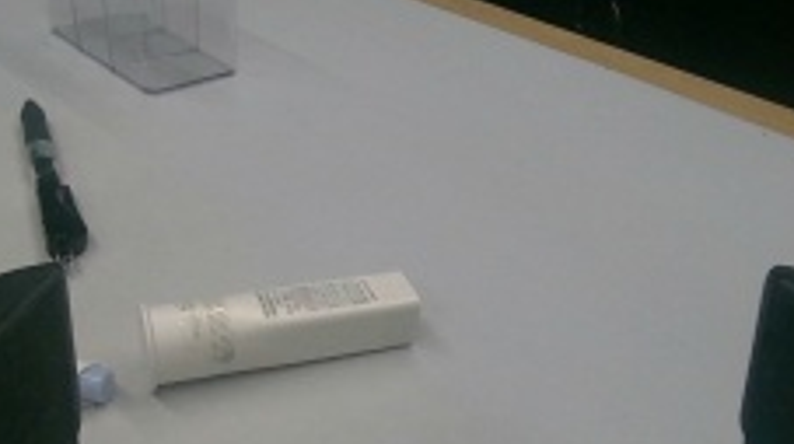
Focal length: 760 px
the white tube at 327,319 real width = 2 centimeters
